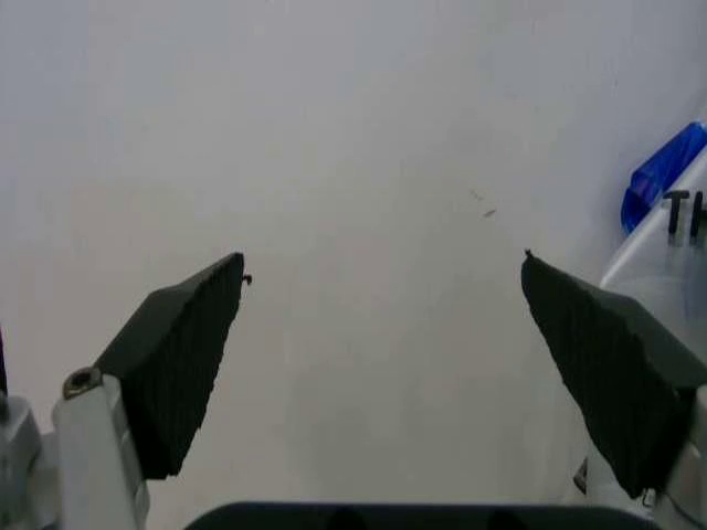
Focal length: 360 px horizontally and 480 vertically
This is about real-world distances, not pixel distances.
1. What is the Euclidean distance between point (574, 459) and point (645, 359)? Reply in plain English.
35.5 centimeters
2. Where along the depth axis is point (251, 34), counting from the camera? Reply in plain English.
Around 34.8 centimeters.
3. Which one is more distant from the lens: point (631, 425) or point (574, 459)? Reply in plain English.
Point (574, 459) is the more distant one.
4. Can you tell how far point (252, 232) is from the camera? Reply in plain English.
Roughly 37.7 centimeters.
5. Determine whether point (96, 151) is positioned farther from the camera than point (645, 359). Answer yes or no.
yes
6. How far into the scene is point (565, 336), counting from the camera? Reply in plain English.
I'd estimate 10.0 centimeters.
